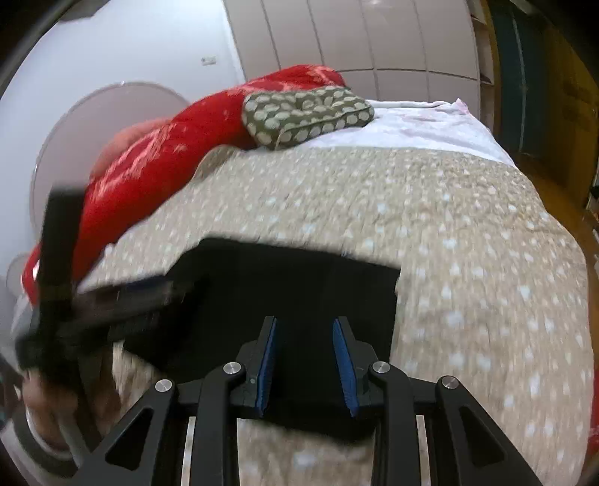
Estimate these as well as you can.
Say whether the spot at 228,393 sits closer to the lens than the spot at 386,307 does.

Yes

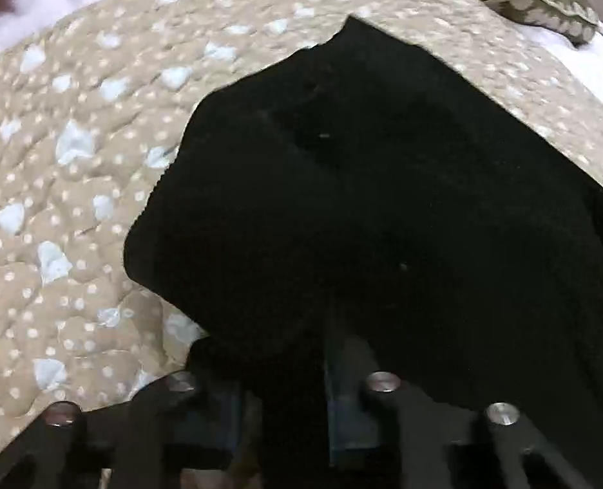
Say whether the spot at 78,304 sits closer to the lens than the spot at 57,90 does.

Yes

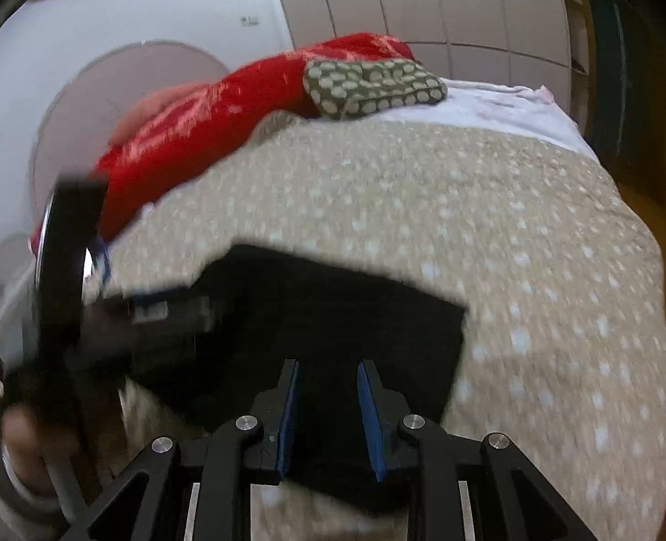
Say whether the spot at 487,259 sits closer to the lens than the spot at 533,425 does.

No

